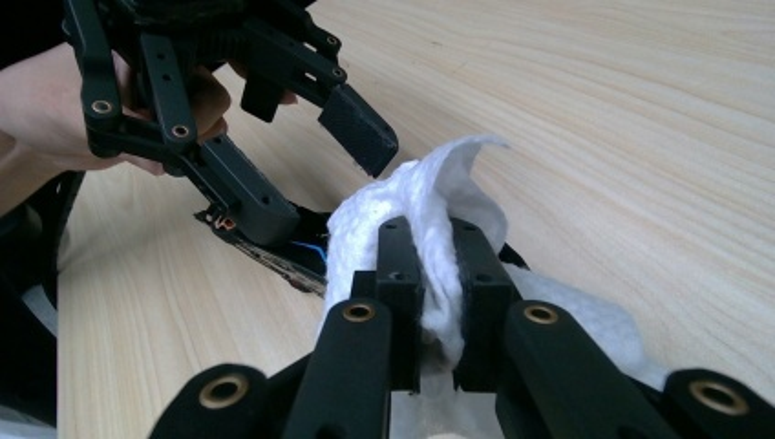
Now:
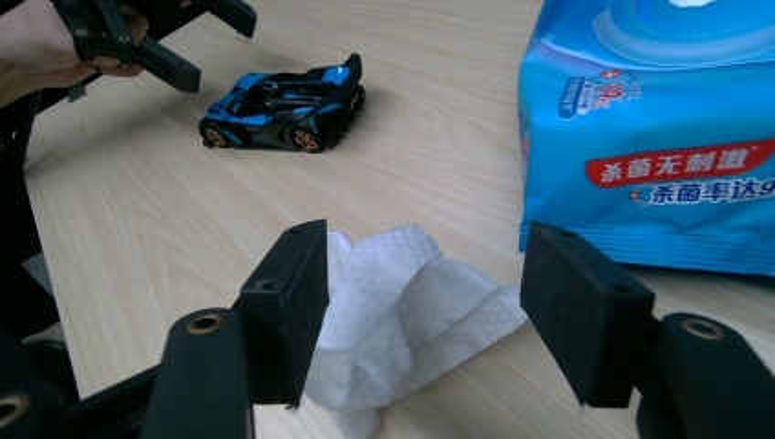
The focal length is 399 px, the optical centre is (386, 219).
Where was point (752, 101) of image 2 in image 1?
out of view
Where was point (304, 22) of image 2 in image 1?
[422, 68]
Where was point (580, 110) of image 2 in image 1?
out of view
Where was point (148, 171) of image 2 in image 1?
[205, 330]
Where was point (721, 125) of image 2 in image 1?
out of view
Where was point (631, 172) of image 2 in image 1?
out of view
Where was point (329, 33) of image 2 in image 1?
[468, 98]
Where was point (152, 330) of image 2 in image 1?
out of view
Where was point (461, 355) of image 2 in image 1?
out of view
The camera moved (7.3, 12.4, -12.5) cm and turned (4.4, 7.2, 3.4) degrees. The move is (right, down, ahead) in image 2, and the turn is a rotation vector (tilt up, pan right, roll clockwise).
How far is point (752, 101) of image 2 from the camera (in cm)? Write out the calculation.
In image 1: out of view, so can't triangulate
Depth by eye ≈ 11.5 cm
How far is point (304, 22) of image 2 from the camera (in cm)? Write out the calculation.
In image 1: (422, 68)
Lens distortion: small
With the camera's turn undone = (422, 68) rotated by (-4.4, -7.2, -3.4) degrees = (364, 102)
Disparity in y = 102 - 22 = 80 px
Pixels from centre = 102 - 219 = -117 px
Depth = (focal length · move down - pixels from centre · move ahead) / disparity = (399 · 12.4 - (-117) · (-12.5)) / 80 = (4947.6 - 1462.5) / 80 = 3485.1 / 80 = 43.6 cm
